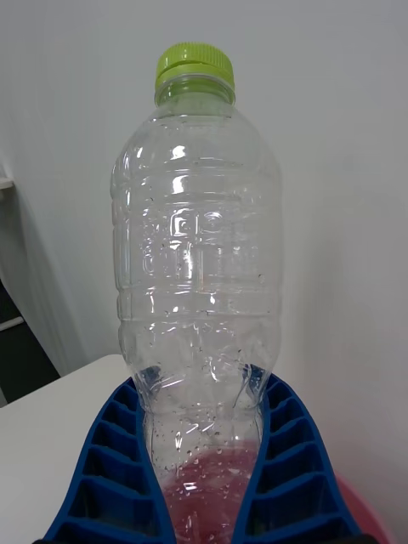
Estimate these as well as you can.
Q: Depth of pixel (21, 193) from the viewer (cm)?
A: 106.2 centimetres.
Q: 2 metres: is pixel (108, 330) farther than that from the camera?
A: No.
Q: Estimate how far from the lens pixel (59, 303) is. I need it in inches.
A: 46.0 inches.
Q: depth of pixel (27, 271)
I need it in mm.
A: 1520 millimetres.
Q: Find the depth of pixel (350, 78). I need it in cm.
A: 20.6 centimetres.
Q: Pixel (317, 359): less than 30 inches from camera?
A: Yes.
